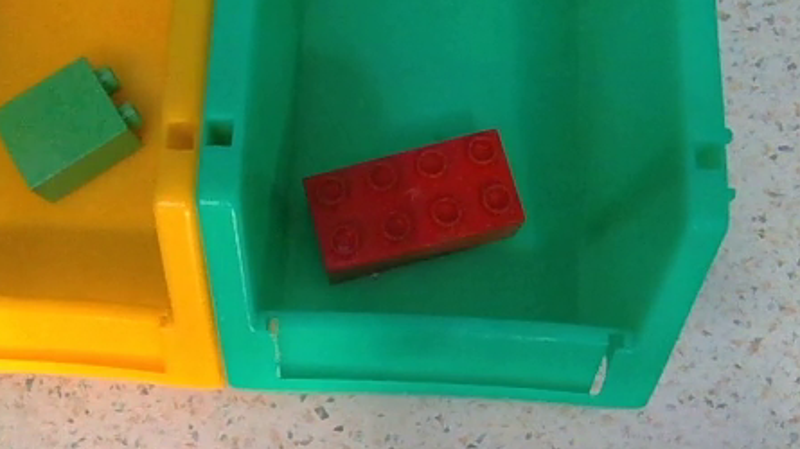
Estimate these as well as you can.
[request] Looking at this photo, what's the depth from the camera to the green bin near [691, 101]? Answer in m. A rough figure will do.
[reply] 0.16
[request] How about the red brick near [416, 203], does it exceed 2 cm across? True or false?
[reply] true
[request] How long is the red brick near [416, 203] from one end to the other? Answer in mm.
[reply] 63
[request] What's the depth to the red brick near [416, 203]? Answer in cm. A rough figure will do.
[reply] 22
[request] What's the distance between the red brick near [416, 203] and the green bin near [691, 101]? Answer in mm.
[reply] 83
